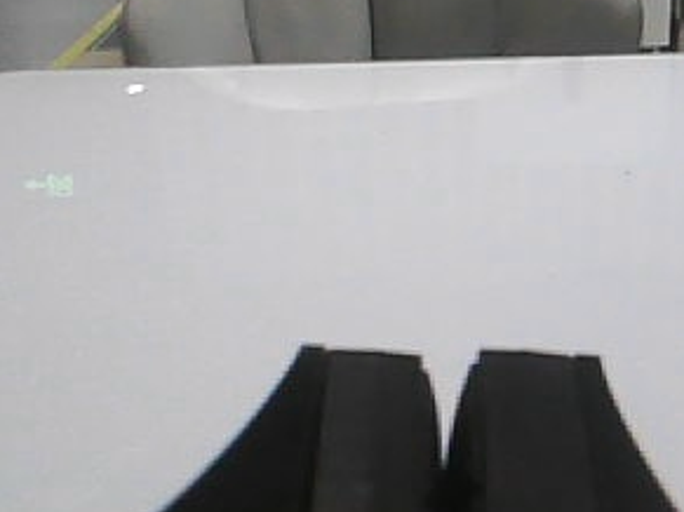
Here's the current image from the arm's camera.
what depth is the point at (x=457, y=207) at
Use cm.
63.6 cm
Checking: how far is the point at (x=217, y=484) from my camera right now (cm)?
9.2 cm
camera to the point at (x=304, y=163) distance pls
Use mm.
708 mm
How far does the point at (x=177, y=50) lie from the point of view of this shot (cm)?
103.7 cm
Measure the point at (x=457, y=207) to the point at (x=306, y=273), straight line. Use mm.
108 mm
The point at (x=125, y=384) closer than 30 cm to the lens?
nope
